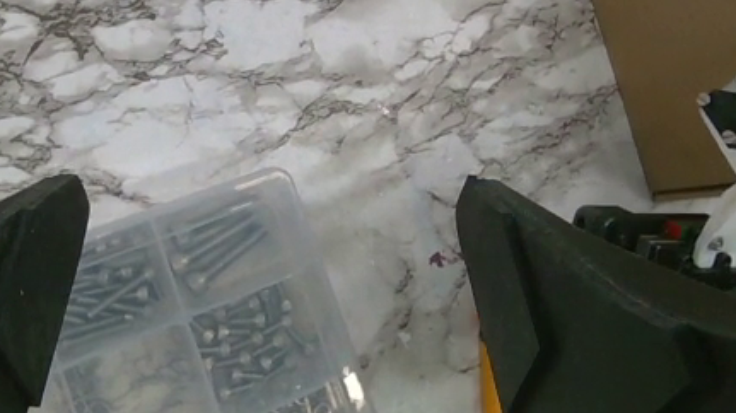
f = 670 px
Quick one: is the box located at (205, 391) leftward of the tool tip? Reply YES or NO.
YES

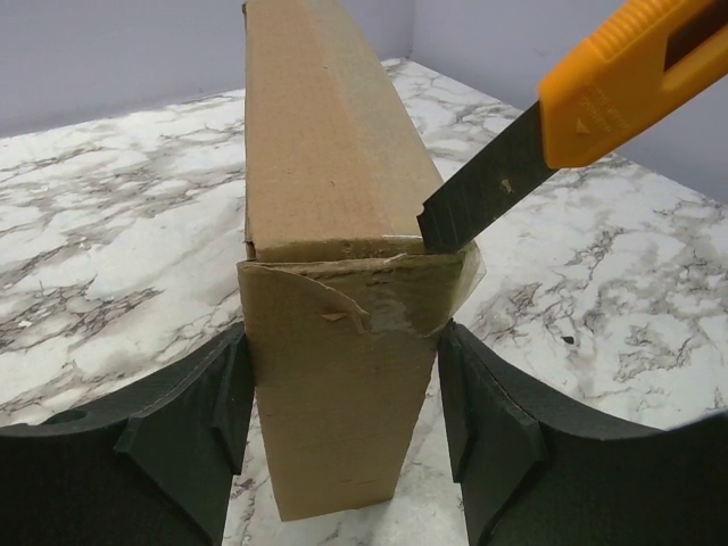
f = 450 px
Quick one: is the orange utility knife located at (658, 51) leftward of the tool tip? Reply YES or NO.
NO

